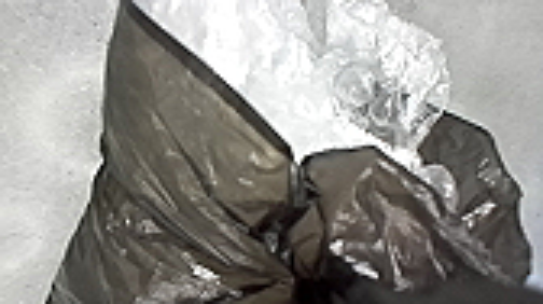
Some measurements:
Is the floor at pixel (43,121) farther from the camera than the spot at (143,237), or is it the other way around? floor at pixel (43,121)
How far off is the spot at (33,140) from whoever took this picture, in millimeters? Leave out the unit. 538
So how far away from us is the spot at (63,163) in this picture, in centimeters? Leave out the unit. 56.6
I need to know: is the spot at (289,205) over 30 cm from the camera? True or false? False.
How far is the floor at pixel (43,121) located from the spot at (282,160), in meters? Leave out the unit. 0.599
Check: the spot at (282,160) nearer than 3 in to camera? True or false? False.
